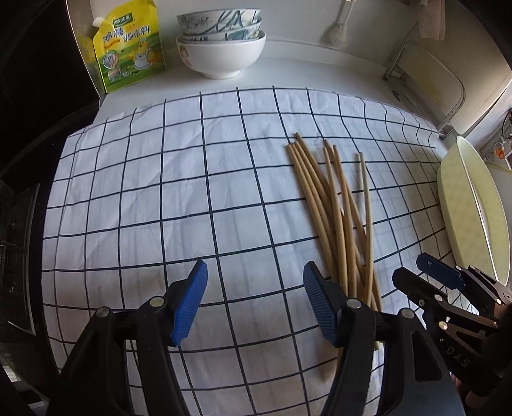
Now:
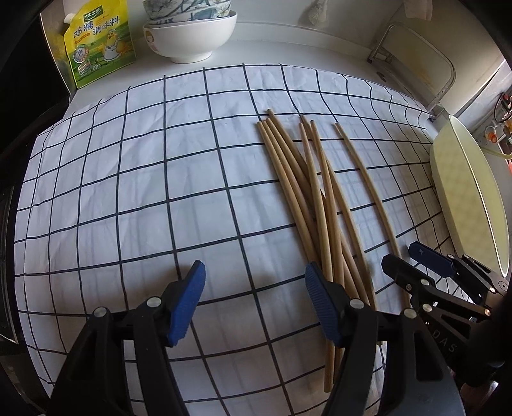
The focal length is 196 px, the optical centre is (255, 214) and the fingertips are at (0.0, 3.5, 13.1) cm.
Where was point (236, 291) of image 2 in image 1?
[269, 290]
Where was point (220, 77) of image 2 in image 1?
[253, 98]
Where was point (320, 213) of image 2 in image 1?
[339, 227]
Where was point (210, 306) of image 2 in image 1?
[245, 302]
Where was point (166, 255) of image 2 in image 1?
[210, 259]
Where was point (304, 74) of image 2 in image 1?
[327, 98]
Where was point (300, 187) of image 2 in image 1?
[322, 204]
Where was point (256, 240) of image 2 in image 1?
[286, 248]
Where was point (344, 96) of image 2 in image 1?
[362, 119]
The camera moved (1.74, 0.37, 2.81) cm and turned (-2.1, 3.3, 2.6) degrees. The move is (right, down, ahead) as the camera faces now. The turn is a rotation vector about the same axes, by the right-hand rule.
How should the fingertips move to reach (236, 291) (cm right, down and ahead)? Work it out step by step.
Same point in image 1: (269, 290)
Lens distortion: small
Corrected for the turn = (269, 290) rotated by (2.1, -3.3, -2.6) degrees = (261, 281)
Disparity in x = 261 - 236 = 25 px
Pixels from centre = 261 - 255 = 6 px
Depth = (focal length × move right - pixels from centre × move ahead) / disparity = (196 × 1.74 - 6 × 2.81) / 25 = (341.04 - 16.86) / 25 = 324.18 / 25 = 13.0 cm
Right of the camera ≈ -1.3 cm
Down from the camera ≈ 5.4 cm
Offset = (right, down, depth) - fingertips = (-1.3, 5.4, 13.0) - (0.0, 3.5, 13.1) = (-1.3, 1.9, -0.1) cm
Between the fingers? no
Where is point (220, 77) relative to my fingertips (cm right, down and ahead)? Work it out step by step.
Same point in image 1: (253, 98)
Lens distortion: too large to triangulate
Depth by eye ≈ 18.0 cm
Right of the camera ≈ -3.9 cm
Down from the camera ≈ -15.6 cm
Offset = (right, down, depth) - fingertips = (-3.9, -15.6, 18.0) - (0.0, 3.5, 13.1) = (-3.9, -19.1, 4.9) cm
Between the fingers? no
